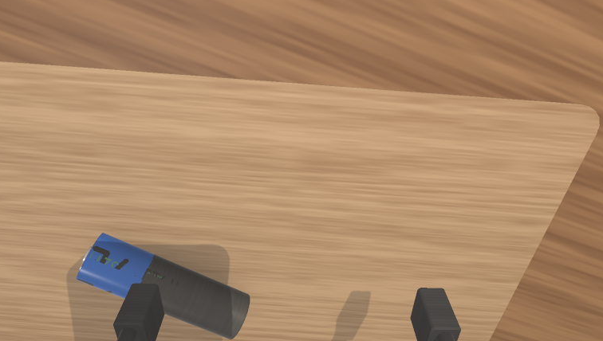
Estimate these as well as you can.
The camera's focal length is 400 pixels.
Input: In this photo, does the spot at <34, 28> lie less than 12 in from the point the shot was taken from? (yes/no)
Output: yes
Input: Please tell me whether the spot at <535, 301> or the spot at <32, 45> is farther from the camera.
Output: the spot at <535, 301>
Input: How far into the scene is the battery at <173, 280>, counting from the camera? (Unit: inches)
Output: 6.5 in
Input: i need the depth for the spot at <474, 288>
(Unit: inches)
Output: 7.3 in
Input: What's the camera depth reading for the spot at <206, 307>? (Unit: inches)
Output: 6.6 in
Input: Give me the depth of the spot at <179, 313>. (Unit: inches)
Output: 6.5 in
